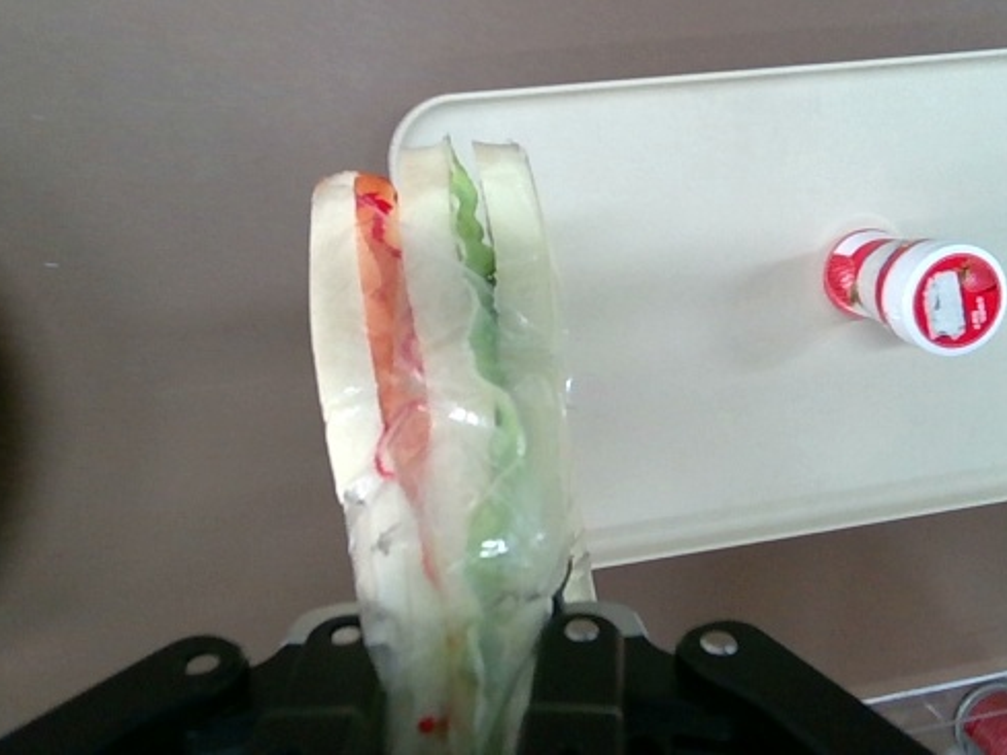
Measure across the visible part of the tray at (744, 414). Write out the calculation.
Actual size ≈ 26.7 cm
Edge pixels: (726, 74), (764, 540)
Size in pixels = sqrt((764 - 726)^2 + (540 - 74)^2) = 468 px
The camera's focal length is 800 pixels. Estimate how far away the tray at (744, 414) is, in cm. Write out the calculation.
Distance = focal length * actual size / size in pixels = 800 * 26.7 / 468 = 45.6 cm
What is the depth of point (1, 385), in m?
0.397
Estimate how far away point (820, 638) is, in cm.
48.4
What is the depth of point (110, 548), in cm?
41.7
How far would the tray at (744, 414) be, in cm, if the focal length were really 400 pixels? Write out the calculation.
Distance = focal length * actual size / size in pixels = 400 * 26.7 / 468 = 22.8 cm
